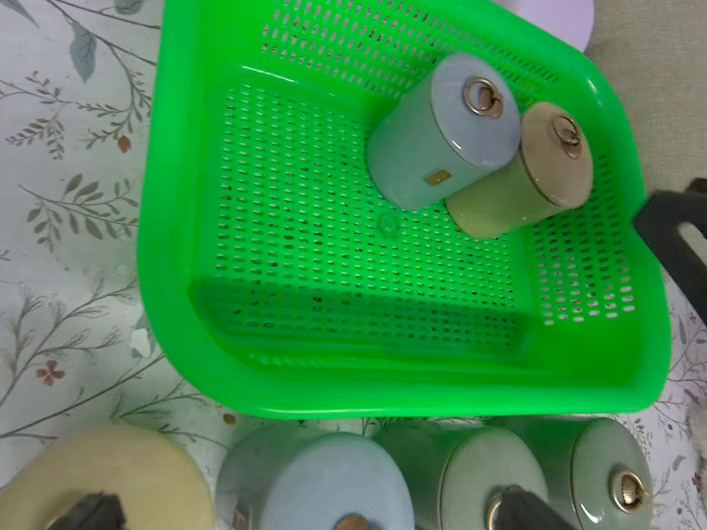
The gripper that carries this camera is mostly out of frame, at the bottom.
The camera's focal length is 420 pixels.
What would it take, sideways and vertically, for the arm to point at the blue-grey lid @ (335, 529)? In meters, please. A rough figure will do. 0.01 to the right; 0.08 down
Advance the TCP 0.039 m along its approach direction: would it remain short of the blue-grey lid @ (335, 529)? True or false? True
